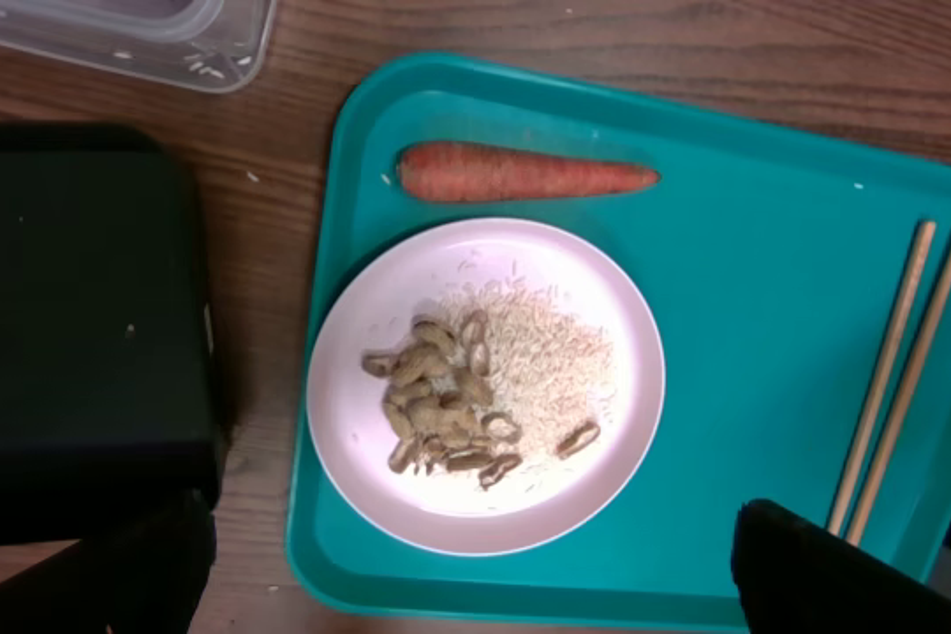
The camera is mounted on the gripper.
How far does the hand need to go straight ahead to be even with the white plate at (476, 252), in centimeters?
About 20.2 cm along the axis.
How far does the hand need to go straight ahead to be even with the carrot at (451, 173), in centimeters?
About 19.0 cm along the axis.
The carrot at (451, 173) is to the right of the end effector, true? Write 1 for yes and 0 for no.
0
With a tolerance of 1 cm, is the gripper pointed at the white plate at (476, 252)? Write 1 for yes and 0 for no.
0
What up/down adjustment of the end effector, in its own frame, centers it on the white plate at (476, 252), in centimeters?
It's 2.5 cm down in the gripper's frame.
